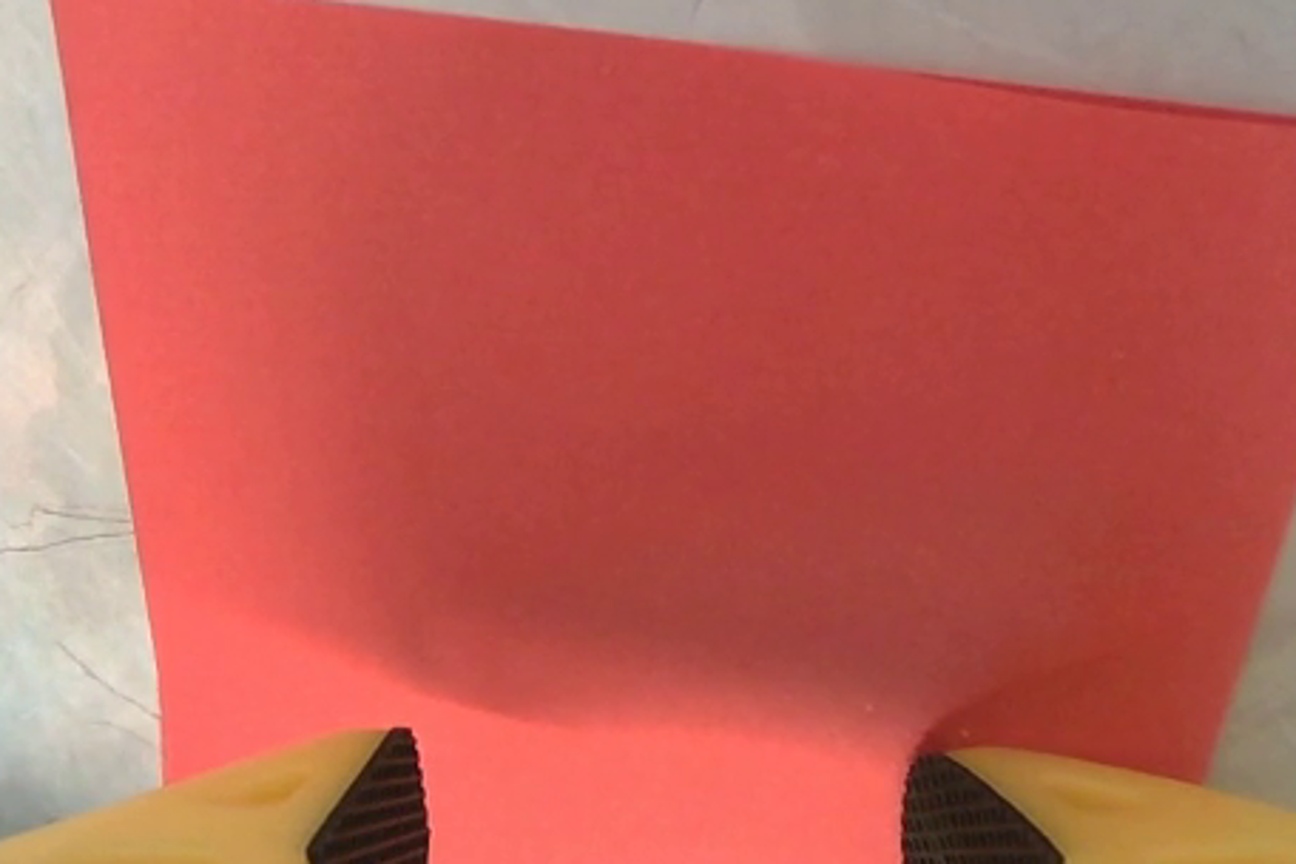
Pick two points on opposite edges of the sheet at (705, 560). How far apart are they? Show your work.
Real size ≈ 9.5 cm
Endpoints: (130, 492), (1250, 625)
Apparent size = √((1250 - 130)² + (625 - 492)²) = 1128 px
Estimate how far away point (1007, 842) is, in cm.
7.5
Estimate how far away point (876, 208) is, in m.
0.072
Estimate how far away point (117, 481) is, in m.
0.105
